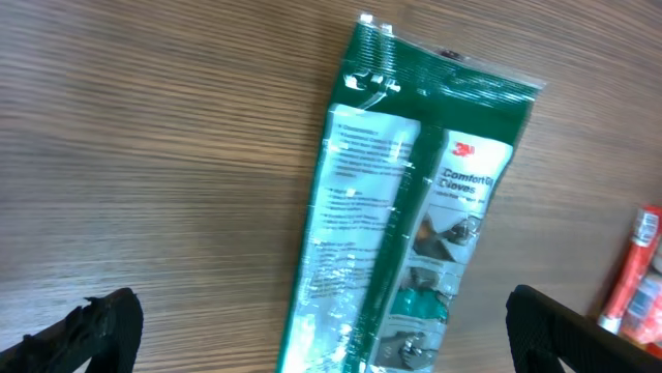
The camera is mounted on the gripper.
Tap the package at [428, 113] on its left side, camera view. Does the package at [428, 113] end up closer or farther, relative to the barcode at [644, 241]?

closer

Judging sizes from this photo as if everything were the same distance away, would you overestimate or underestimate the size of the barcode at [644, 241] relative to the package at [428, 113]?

underestimate

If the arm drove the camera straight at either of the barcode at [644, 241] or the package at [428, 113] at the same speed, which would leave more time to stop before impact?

the barcode

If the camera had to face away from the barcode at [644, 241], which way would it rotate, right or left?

left

